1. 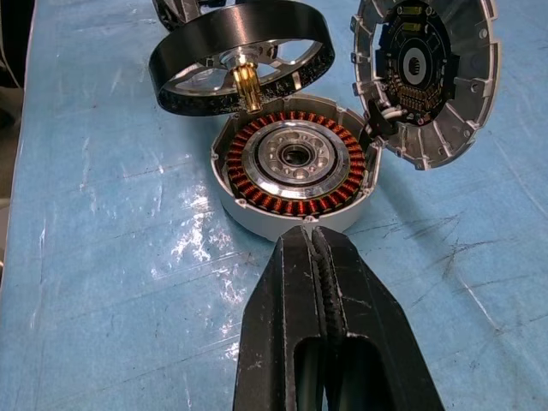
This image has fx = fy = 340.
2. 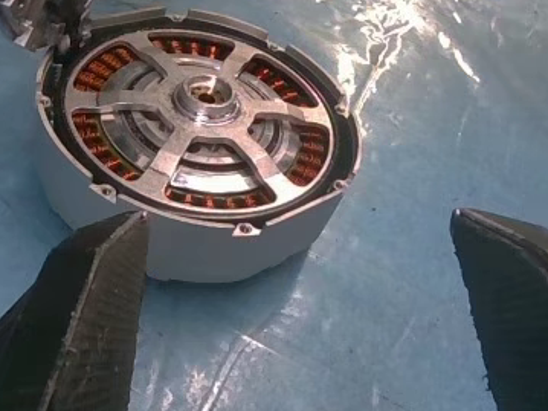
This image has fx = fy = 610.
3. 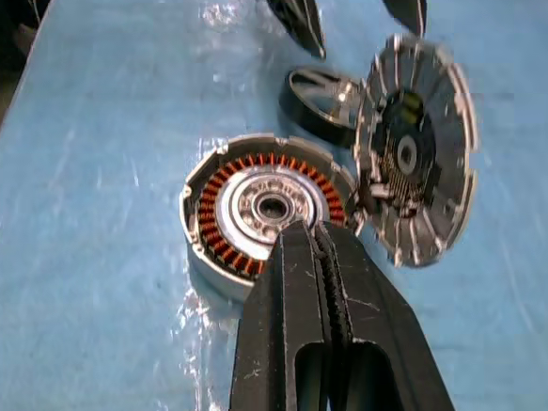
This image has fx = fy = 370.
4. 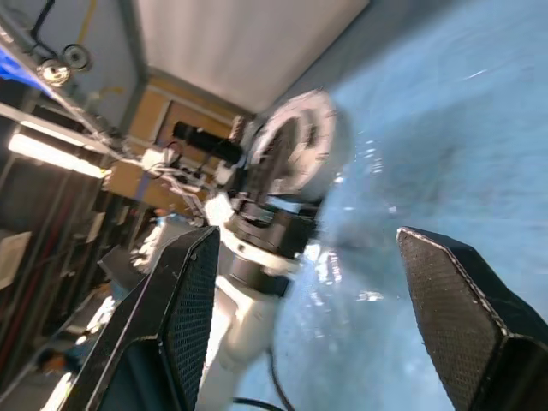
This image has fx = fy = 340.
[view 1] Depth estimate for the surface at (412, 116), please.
roughly 16.1 centimeters
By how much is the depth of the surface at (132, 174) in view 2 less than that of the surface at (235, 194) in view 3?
4.0 centimeters
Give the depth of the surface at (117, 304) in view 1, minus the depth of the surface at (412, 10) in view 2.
-16.1 centimeters
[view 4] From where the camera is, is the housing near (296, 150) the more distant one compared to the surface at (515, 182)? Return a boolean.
true
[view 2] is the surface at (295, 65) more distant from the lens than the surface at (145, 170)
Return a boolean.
true
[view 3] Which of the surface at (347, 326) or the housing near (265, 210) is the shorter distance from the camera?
the surface at (347, 326)
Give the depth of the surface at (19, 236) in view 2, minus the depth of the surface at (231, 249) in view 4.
-11.4 centimeters
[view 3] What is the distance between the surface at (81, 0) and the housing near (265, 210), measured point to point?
roughly 29.4 centimeters
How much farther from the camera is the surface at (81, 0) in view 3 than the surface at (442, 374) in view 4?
25.4 centimeters
